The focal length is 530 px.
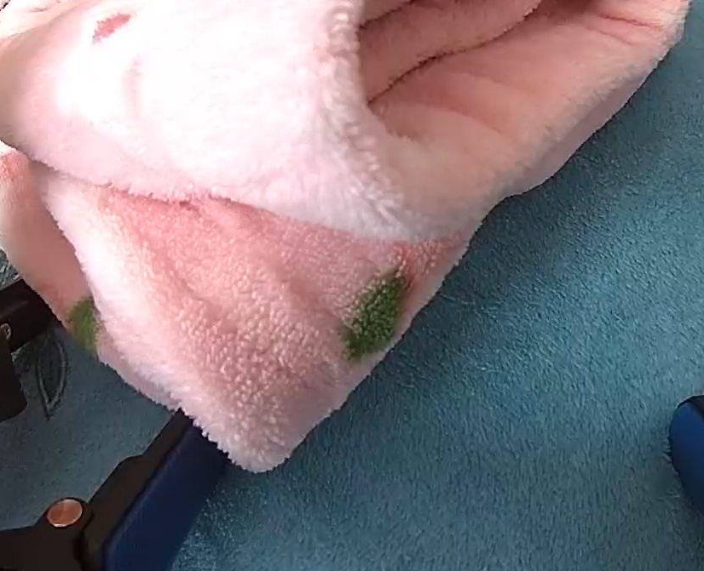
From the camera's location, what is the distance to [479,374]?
4.39 inches

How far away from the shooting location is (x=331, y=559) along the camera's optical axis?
9.4 centimetres

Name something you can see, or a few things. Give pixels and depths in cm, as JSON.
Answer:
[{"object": "teal floral bedspread", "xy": [533, 517], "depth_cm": 9.1}]

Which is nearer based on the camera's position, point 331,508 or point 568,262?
point 331,508

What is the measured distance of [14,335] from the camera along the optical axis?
13.1cm

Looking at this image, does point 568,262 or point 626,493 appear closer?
point 626,493

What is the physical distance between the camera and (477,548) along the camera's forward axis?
90mm

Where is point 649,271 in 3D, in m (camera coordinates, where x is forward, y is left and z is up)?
(0.116, -0.075, 0.003)

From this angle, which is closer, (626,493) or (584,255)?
(626,493)

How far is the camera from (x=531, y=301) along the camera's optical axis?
0.119 m

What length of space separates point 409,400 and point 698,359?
68mm

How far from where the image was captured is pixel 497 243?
13.1cm

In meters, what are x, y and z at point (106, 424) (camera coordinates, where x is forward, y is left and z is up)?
(0.121, 0.065, -0.036)

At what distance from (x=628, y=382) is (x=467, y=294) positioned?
0.044m

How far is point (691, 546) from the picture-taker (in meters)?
0.078

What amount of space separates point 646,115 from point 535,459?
0.125 meters

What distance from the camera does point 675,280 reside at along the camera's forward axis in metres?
0.113

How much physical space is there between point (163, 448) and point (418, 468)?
51mm
